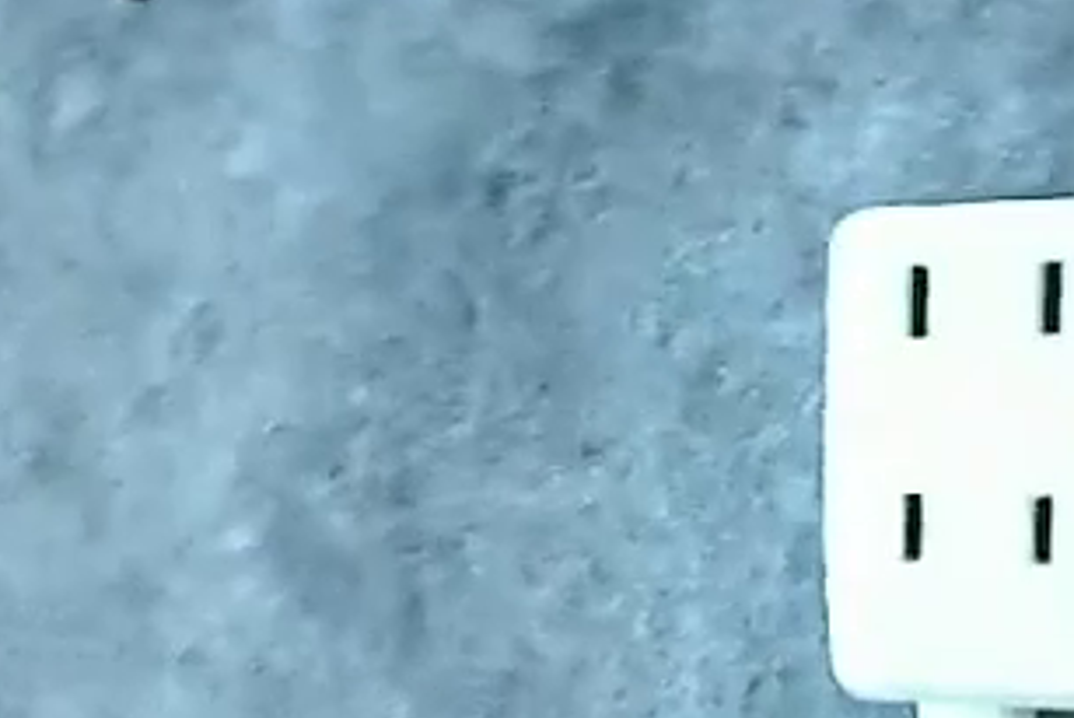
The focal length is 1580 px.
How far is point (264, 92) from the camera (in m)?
0.192
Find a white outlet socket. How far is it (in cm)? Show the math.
Position in the image: (991, 453)
Endpoints: (990, 201), (990, 705)
Span in pixels = 705 − 201 = 504 px
Real span ≈ 4.5 cm
Distance from the camera = focal length × real span ÷ span in pixels = 1580 × 4.5 ÷ 504 = 14.1 cm
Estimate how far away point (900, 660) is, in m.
0.147
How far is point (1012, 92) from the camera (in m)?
0.164
